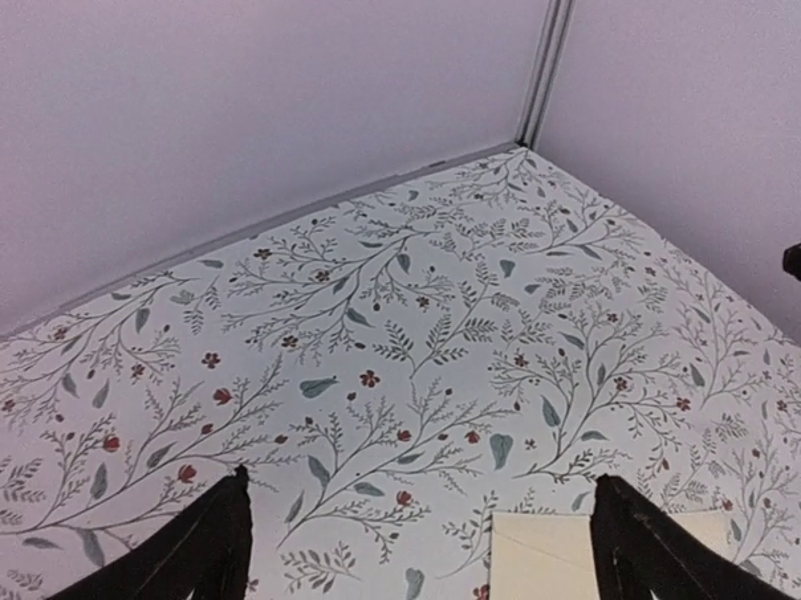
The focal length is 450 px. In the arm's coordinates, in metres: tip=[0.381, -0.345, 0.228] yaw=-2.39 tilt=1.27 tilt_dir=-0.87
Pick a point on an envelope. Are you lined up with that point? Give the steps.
Envelope: at (545, 558)
Where the gripper would land, going straight down: below the image
Gap right in the image ≈ 0.125 m
Gap up in the image ≈ 0.031 m
Image right, in the arm's axes = (cos(yaw), sin(yaw)) = (cos(-2.39), sin(-2.39)) = (-0.731, -0.683)
Image up, in the arm's axes = (-sin(yaw), cos(yaw)) = (0.683, -0.731)
Move = gap right · image right + gap up · image up = 0.125 · (-0.731, -0.683) + 0.031 · (0.683, -0.731) = (-0.070, -0.108) m
New position = tip + move = (0.381, -0.345) + (-0.070, -0.108) = (0.311, -0.453) m
Distance to move = √((-0.070)² + (-0.108)²) = 0.129 m
Lined up (within 0.02 m)? 0.129 ≥ 0.02, so no
